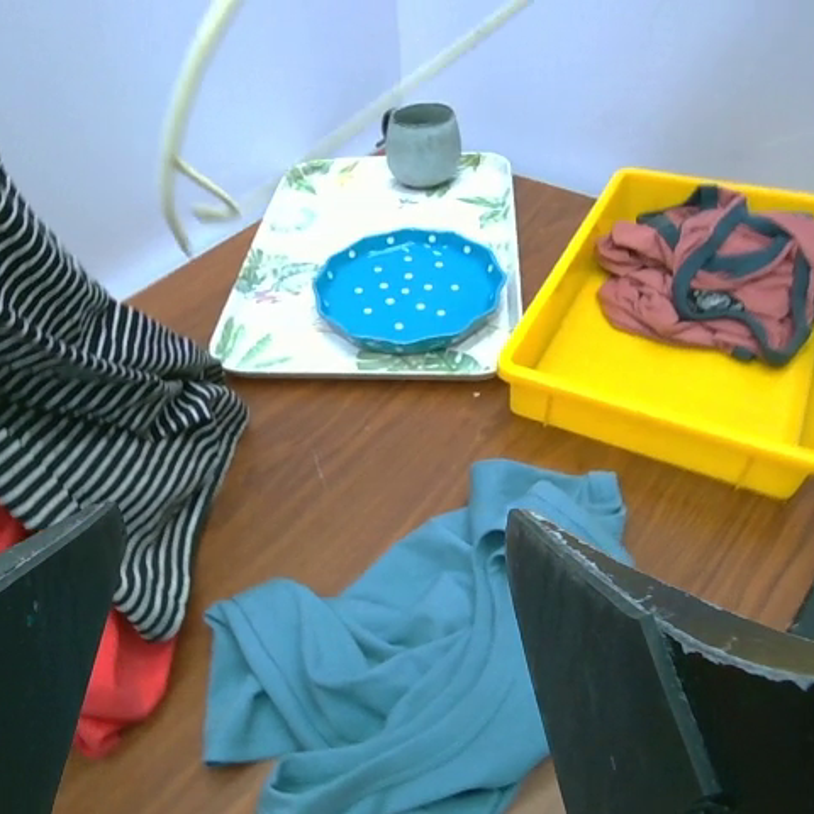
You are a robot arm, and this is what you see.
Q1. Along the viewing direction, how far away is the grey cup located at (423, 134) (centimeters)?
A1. The z-distance from the camera to the grey cup located at (423, 134) is 80.3 cm.

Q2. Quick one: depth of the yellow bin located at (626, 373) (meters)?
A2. The range from the camera to the yellow bin located at (626, 373) is 0.597 m.

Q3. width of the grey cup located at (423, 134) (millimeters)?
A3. The real width of the grey cup located at (423, 134) is roughly 94 mm.

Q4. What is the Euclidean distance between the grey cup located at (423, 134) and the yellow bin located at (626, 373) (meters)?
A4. Measured in 3D, the distance from the grey cup located at (423, 134) to the yellow bin located at (626, 373) is 0.400 m.

